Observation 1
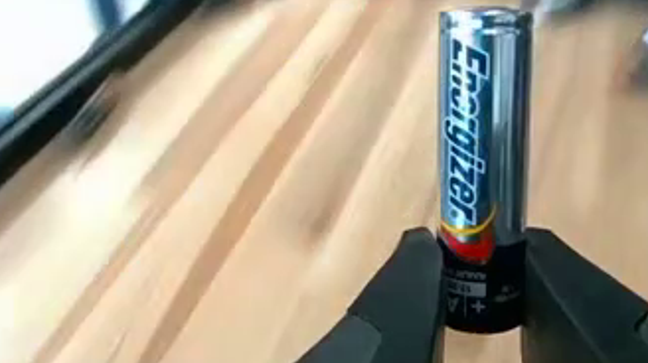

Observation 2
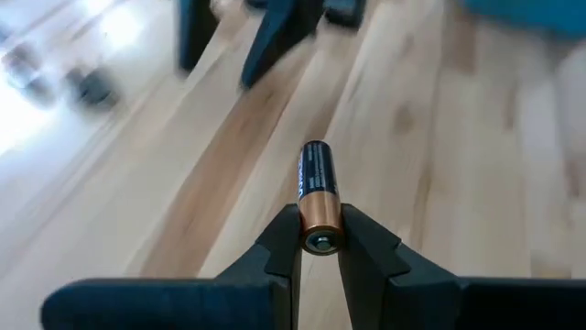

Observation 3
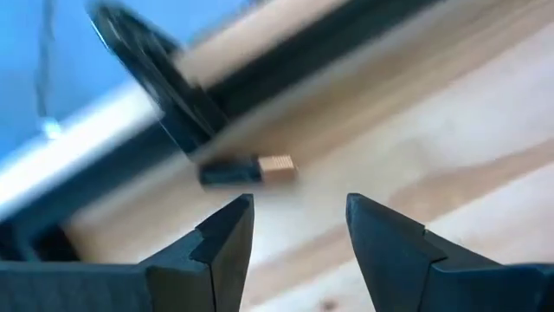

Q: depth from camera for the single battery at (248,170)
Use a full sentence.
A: The single battery at (248,170) lies at roughly 137 mm from the camera.
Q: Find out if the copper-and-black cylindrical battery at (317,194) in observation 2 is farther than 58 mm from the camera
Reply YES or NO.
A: YES
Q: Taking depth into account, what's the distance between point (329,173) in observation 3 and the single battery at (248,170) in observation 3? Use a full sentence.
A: Between point (329,173) in observation 3 and the single battery at (248,170) in observation 3, the distance is 40 mm.
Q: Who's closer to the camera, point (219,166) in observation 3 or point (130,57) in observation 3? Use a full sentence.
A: Out of point (219,166) in observation 3 and point (130,57) in observation 3, closest to the camera is point (130,57) in observation 3.
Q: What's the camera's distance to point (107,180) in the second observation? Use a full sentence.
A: The scene depth at point (107,180) in the second observation is 221 mm.
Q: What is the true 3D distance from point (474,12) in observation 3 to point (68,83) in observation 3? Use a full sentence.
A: Measured in 3D, the distance from point (474,12) in observation 3 to point (68,83) in observation 3 is 206 mm.
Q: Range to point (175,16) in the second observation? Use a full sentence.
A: Point (175,16) in the second observation has a depth from the camera of 327 mm.
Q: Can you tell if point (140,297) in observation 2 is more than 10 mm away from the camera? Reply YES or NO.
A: YES
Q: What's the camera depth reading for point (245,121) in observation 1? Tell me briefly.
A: Point (245,121) in observation 1 is at a depth of 416 mm.
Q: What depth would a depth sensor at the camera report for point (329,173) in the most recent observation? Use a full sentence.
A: Relative to the camera, point (329,173) in the most recent observation sits at a depth of 141 mm.
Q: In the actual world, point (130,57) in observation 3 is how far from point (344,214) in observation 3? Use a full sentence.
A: The segment joining point (130,57) in observation 3 and point (344,214) in observation 3 has a length of 117 mm.
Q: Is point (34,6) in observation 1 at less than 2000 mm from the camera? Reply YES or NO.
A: YES
